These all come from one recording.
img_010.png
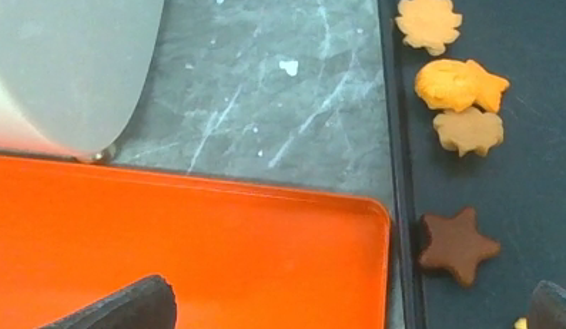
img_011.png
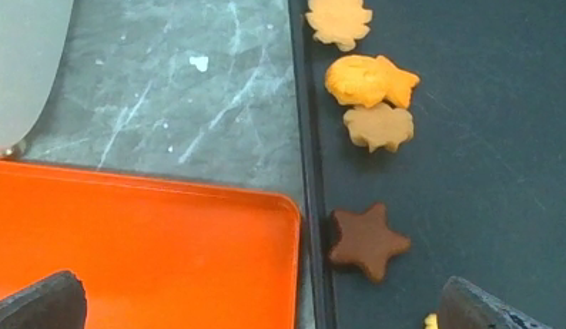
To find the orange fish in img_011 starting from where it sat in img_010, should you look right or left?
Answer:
left
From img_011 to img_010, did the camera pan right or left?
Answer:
left
